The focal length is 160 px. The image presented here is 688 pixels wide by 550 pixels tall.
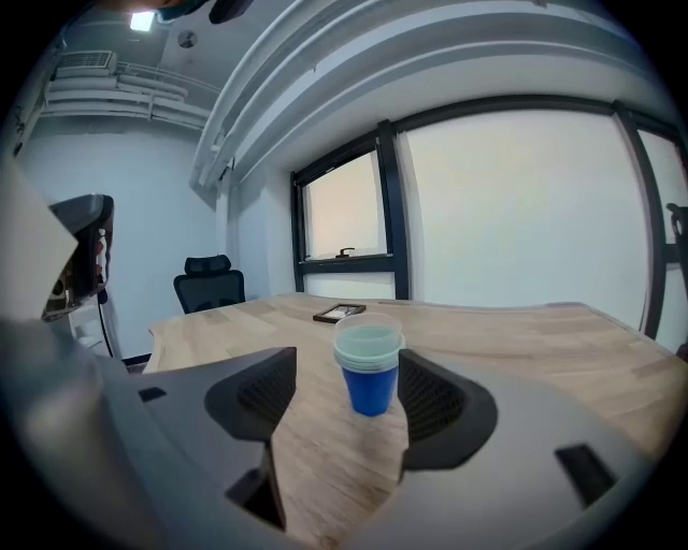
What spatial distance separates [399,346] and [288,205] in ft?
4.829

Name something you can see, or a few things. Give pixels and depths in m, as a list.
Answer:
- paper cups [368,371]: 0.125 m

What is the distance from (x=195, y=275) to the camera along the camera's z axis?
92.5 centimetres

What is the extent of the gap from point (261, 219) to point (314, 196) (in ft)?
1.607

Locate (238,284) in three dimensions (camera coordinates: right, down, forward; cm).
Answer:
(-84.0, 11.3, 114.4)

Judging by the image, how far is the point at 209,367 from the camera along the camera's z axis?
0.050 metres

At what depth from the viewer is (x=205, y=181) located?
4.643 feet

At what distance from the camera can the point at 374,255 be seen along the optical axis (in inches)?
39.02

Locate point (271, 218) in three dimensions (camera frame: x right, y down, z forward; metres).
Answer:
(-0.589, -0.418, 1.213)

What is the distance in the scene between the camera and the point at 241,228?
154.7 cm

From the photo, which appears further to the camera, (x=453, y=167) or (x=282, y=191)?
(x=282, y=191)

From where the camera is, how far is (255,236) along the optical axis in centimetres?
131.7

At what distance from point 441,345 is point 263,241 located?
1321mm

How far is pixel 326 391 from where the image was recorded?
0.617 feet

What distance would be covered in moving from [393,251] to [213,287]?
49.47 inches

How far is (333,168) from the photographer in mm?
1106

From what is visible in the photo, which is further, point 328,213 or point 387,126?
point 328,213

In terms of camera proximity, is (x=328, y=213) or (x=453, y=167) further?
(x=328, y=213)
